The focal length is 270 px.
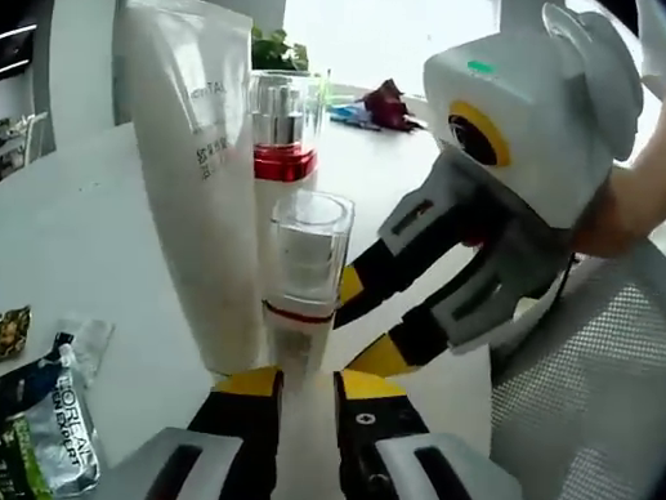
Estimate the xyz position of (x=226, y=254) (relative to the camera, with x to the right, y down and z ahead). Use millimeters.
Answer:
(-34, 2, 84)

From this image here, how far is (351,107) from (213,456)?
1.074 meters

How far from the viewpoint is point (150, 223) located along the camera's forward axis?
270 mm

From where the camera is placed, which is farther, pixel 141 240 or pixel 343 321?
pixel 141 240

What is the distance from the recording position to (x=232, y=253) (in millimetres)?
87

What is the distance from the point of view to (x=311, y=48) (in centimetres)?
187.0

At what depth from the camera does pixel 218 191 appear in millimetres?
72

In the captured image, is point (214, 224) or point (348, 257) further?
point (348, 257)

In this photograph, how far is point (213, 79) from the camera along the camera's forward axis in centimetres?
5.9

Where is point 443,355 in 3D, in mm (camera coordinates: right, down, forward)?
(89, 82, 192)

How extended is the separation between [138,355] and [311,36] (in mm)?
2515

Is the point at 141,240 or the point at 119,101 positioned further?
the point at 119,101

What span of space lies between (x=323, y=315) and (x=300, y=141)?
0.078m

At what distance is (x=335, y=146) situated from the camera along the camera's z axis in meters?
0.626

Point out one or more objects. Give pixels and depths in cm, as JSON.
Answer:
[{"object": "tube", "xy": [197, 157], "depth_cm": 6.0}]

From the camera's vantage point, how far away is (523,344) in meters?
0.174

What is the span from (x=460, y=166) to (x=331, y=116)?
97.0 cm

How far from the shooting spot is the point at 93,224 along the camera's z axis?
0.815ft
